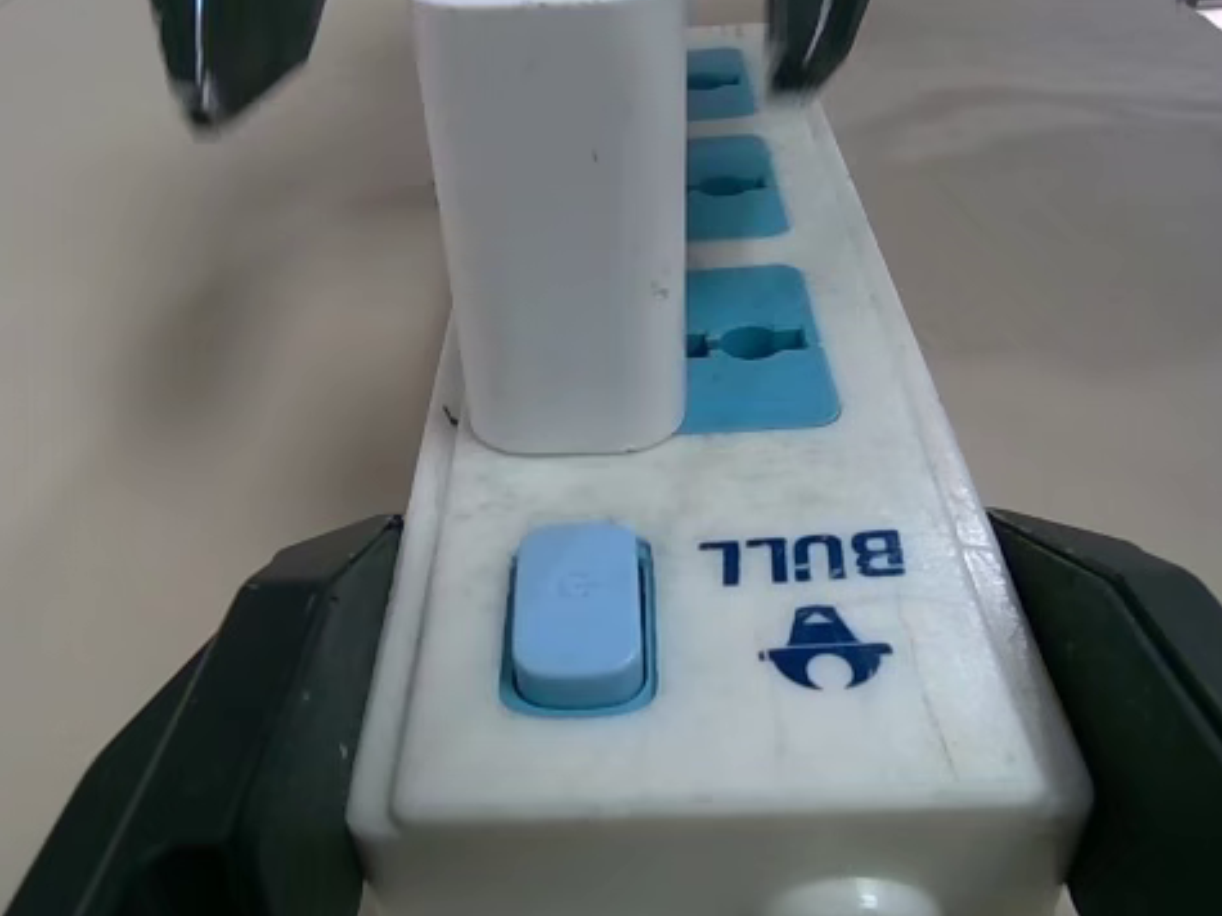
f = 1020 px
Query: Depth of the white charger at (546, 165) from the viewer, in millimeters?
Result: 86 millimeters
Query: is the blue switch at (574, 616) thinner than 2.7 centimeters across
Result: yep
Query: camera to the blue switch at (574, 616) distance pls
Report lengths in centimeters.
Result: 8.4 centimeters
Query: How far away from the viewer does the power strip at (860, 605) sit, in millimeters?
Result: 88 millimeters
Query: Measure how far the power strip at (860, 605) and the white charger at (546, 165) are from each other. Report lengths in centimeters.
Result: 4.6 centimeters
